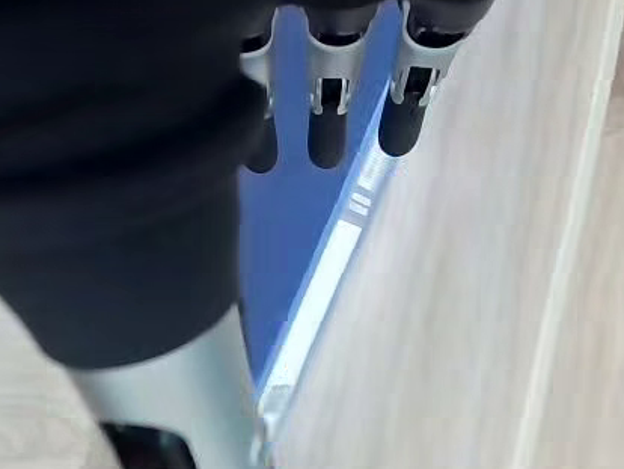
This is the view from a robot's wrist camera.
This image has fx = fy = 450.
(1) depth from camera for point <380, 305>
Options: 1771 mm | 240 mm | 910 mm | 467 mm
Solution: 240 mm
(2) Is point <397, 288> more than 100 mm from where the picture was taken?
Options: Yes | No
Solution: Yes
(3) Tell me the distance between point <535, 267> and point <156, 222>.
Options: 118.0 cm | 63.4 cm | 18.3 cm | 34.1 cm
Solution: 18.3 cm
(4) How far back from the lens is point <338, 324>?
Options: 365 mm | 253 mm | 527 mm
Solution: 253 mm
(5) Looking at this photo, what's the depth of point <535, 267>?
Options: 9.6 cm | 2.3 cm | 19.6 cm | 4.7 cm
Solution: 19.6 cm
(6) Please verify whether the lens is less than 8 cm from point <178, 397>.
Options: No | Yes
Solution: Yes
